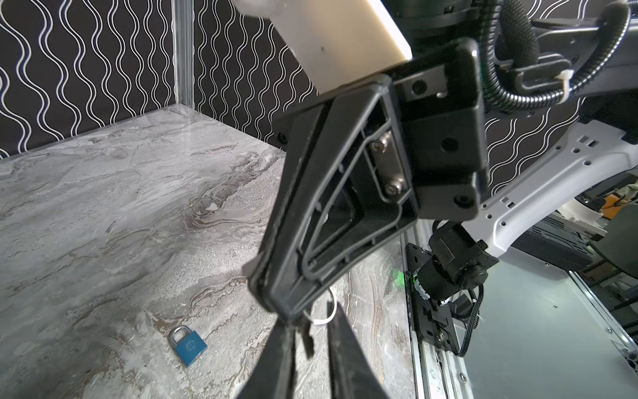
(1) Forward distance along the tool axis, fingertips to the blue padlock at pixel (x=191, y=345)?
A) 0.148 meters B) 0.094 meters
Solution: B
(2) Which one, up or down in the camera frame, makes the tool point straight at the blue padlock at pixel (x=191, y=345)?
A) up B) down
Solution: B
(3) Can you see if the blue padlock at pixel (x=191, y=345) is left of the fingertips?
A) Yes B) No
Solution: A
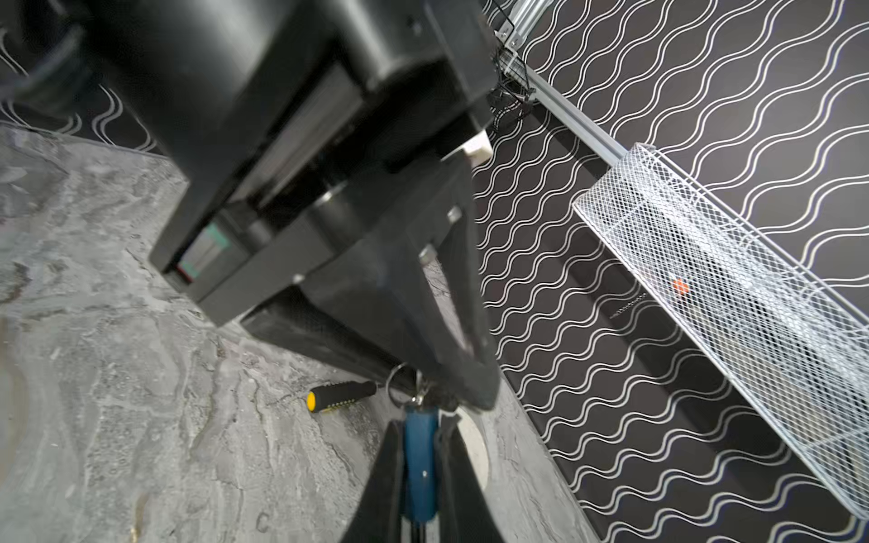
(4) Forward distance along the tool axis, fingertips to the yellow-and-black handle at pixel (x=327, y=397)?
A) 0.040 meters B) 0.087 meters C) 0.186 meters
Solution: C
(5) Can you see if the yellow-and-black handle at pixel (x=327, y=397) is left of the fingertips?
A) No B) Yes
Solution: B
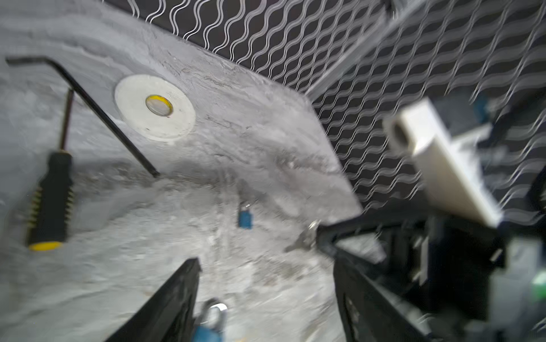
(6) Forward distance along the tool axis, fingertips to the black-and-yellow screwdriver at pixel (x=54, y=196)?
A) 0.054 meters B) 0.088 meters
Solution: B
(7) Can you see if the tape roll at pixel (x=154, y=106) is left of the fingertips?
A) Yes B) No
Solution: A
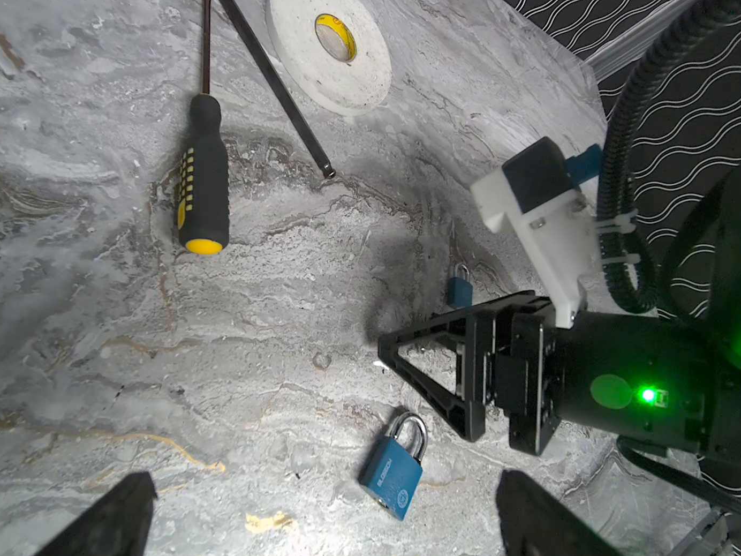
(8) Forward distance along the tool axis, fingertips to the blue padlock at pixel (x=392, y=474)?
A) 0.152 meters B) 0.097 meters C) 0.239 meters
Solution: B
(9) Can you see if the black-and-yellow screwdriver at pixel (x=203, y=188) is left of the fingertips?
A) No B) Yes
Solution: B
